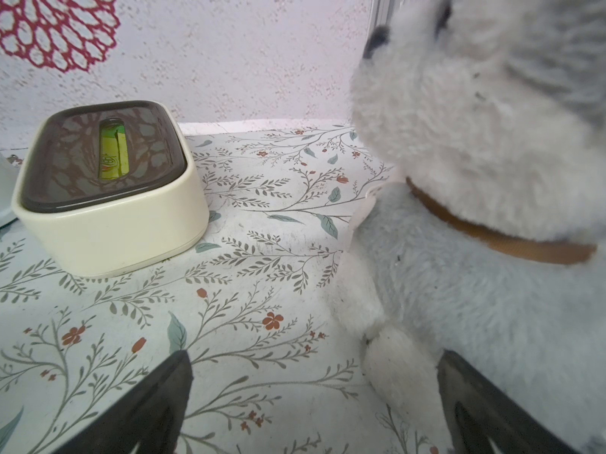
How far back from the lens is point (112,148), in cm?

24.5 cm

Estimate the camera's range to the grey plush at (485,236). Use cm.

9.4 cm

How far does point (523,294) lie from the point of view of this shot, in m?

0.091 m

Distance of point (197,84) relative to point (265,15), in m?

0.147 m

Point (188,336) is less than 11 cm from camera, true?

no

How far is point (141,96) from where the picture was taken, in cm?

41.1 cm

